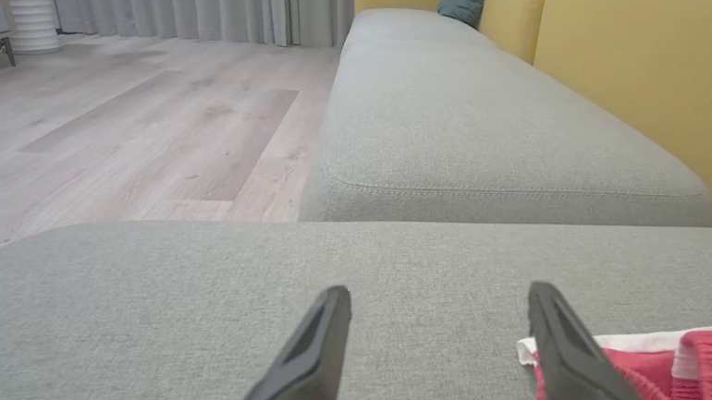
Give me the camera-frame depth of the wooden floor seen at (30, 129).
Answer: 5.8 feet
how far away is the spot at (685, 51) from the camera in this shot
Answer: 2.3 feet
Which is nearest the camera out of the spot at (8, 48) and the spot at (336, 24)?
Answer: the spot at (8, 48)
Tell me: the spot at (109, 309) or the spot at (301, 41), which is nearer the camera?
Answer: the spot at (109, 309)
